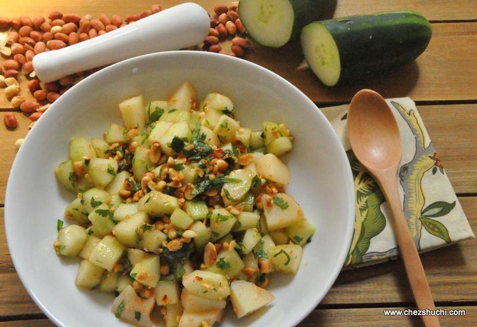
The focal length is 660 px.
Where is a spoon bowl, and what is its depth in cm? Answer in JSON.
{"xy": [374, 130], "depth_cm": 49.6}
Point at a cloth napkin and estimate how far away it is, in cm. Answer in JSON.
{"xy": [414, 192], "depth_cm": 48.4}
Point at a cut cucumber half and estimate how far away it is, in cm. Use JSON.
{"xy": [321, 53], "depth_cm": 50.9}
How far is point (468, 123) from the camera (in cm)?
52.1
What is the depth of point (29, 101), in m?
0.507
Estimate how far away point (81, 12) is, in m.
0.539
